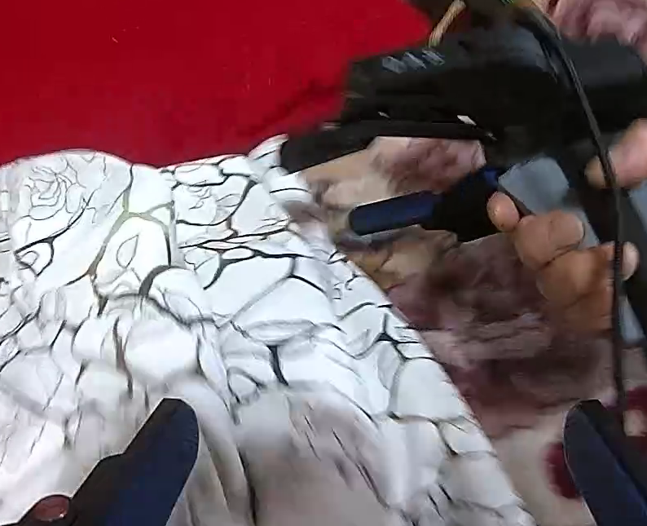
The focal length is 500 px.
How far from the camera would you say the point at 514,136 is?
7.73 inches

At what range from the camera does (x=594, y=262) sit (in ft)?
0.57

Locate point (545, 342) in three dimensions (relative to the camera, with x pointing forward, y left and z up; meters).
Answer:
(0.256, -0.122, -0.045)

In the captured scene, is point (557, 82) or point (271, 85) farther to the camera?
point (271, 85)

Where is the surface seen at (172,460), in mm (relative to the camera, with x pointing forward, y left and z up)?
(100, 34, -43)

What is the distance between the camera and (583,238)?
0.18 metres

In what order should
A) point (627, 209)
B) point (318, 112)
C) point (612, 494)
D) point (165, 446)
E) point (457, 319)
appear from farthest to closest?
point (318, 112)
point (457, 319)
point (627, 209)
point (165, 446)
point (612, 494)

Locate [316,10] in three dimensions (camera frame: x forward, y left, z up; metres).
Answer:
(0.557, 0.015, 0.306)

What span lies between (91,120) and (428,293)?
38.3 centimetres

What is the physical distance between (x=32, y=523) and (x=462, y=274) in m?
0.27

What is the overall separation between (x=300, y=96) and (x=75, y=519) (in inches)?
20.74

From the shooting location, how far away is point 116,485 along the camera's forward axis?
0.268 ft

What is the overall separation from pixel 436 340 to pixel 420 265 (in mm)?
58

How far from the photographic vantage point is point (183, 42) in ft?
1.64

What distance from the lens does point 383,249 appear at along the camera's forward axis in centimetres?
32.6

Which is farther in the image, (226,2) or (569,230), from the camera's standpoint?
(226,2)

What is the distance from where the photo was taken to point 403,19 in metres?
0.59

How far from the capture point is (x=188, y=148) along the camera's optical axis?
0.50 metres

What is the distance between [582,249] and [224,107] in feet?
1.40

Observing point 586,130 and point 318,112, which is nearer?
point 586,130

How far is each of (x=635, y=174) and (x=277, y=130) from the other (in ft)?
1.28

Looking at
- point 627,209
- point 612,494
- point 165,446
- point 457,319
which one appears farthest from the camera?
point 457,319

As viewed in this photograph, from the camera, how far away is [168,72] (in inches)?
19.48
